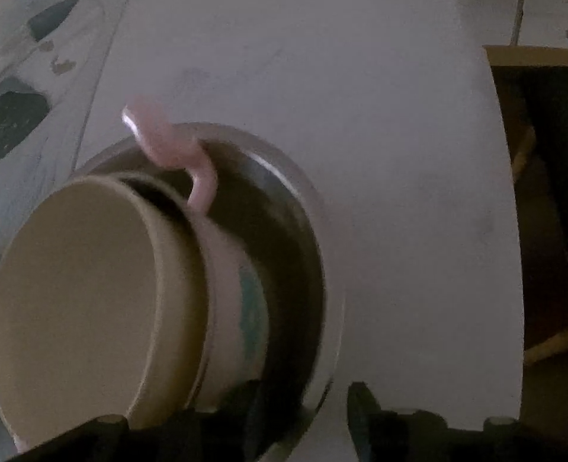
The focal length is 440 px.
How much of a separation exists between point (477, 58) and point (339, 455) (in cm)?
26.6

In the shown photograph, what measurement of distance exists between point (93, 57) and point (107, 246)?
0.986 feet

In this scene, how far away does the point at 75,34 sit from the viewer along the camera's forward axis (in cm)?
41.1

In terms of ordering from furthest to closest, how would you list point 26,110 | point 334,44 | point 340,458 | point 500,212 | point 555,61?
point 555,61
point 26,110
point 334,44
point 500,212
point 340,458

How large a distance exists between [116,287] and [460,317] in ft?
0.546

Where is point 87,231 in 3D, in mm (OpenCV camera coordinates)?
(-80, -2, 167)

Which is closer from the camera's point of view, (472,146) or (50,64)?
(472,146)

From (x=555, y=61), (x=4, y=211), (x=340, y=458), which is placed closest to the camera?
(x=340, y=458)

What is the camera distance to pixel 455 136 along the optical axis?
0.823 feet

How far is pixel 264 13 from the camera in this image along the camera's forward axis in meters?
0.335

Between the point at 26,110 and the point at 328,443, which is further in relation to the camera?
the point at 26,110

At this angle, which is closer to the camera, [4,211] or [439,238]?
[439,238]

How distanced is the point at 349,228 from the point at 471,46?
0.164 m

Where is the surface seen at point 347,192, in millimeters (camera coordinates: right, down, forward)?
(37, -23, 255)

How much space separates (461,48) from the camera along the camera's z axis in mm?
275

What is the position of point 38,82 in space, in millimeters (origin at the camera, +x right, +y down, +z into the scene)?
(-257, -164, 396)

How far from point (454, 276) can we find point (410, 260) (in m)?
0.026

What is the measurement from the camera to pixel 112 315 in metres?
0.161

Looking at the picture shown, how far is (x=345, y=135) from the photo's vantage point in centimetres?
27.0

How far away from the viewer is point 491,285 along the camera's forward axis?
0.703 feet

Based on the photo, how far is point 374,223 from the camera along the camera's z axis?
244 millimetres

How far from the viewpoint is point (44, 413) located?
142mm

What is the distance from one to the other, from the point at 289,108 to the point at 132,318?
183 millimetres
